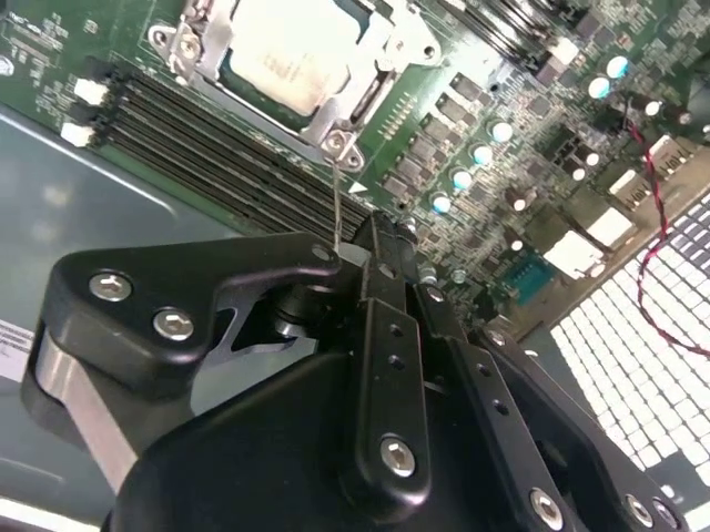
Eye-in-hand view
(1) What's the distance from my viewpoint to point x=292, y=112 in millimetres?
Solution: ~187 millimetres
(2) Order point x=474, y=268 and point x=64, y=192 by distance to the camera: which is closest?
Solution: point x=64, y=192
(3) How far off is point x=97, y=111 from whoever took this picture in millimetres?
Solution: ~180 millimetres
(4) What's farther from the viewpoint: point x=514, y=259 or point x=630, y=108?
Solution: point x=514, y=259
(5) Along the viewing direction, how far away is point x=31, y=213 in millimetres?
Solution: ~208 millimetres
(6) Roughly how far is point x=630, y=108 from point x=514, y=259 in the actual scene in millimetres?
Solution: ~85 millimetres
